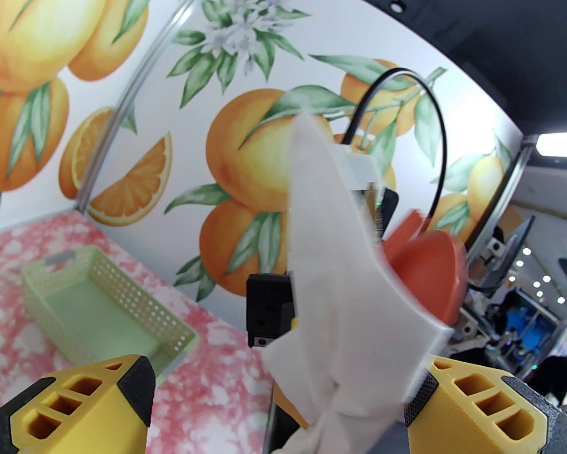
The distance between the lens and the spot at (x=377, y=434) is 76 millimeters.
The estimated depth of the spot at (x=317, y=142) from the camera is 83 millimeters.
Depth comparison of the spot at (x=457, y=55) and the spot at (x=379, y=109): the farther is the spot at (x=457, y=55).
The segment joining the spot at (x=317, y=142) and the spot at (x=433, y=173) has a length of 717 millimeters.
From the viewpoint of this photo, the spot at (x=433, y=173) is 674 millimeters away.
The spot at (x=468, y=384) sits 67 millimeters from the camera.
In camera coordinates, the spot at (x=359, y=263) has a depth of 67 millimeters.
